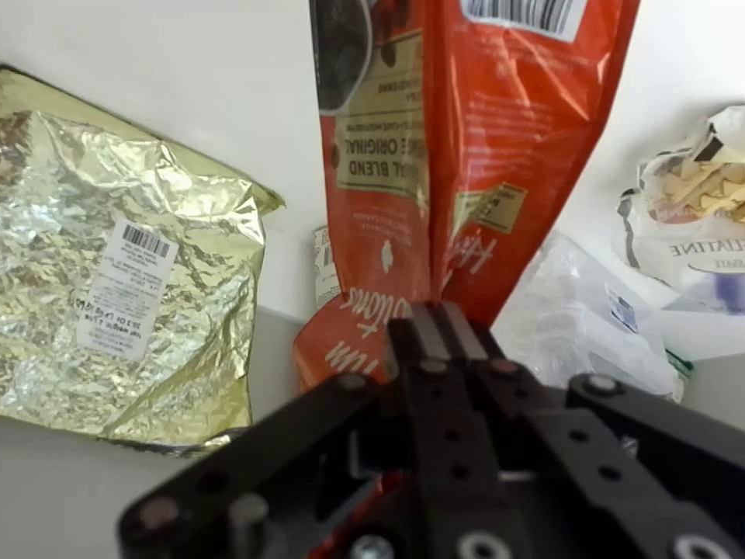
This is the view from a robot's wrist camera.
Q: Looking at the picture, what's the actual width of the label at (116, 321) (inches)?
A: Probably around 2.2 inches.
